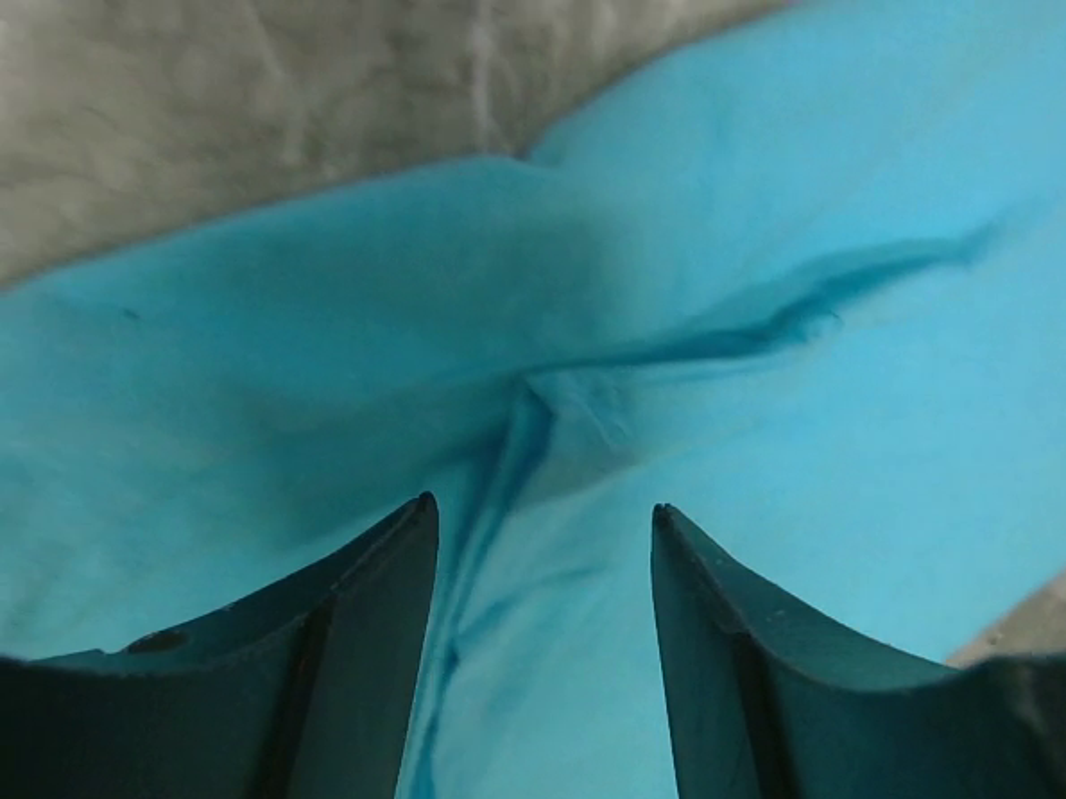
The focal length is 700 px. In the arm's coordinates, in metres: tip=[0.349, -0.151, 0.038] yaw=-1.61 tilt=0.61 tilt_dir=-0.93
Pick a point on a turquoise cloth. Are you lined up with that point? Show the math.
Turquoise cloth: at (810, 294)
Going straight down, the gripper lands at: (500, 467)
Offset right in the picture ≈ 0.090 m
Offset up in the picture ≈ 0.031 m
Picture right, in the arm's axes = (cos(yaw), sin(yaw)) = (cos(-1.61), sin(-1.61)) = (-0.039, -0.999)
Picture up, in the arm's axes = (-sin(yaw), cos(yaw)) = (0.999, -0.039)
Move = offset right × picture right + offset up × picture up = 0.090 × (-0.039, -0.999) + 0.031 × (0.999, -0.039) = (0.027, -0.091) m
New position = tip + move = (0.349, -0.151) + (0.027, -0.091) = (0.376, -0.242) m
Distance to move = √(0.027² + (-0.091)²) = 0.095 m
Lined up (within 0.02 m)? 0.095 ≥ 0.02, so no
